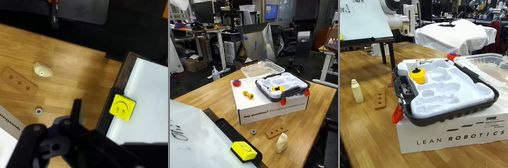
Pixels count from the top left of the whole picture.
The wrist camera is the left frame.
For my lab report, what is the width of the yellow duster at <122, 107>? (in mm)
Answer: 53
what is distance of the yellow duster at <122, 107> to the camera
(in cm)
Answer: 41.3
